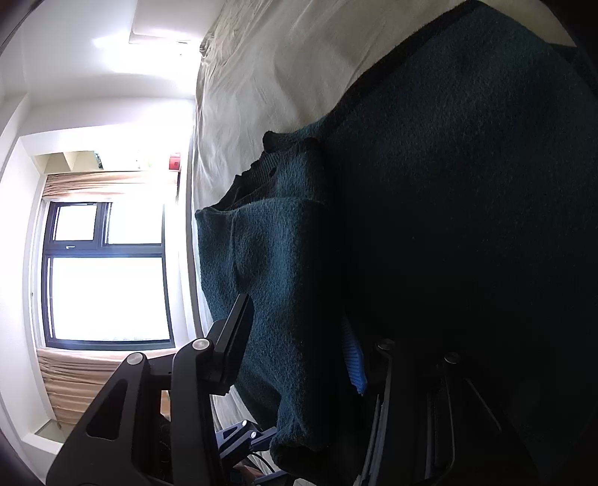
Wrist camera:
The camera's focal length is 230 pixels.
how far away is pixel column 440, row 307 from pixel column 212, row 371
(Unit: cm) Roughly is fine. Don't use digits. Eleven centimetres
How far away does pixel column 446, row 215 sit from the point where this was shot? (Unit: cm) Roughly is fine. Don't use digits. Nine centimetres
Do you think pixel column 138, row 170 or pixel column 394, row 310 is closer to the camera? Pixel column 394, row 310
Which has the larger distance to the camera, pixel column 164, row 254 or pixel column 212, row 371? Pixel column 164, row 254
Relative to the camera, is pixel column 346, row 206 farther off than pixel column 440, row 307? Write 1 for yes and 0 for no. 1
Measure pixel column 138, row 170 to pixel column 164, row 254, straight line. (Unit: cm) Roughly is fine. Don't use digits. Ninety centimetres
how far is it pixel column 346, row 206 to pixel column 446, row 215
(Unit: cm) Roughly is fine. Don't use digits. Seven centimetres
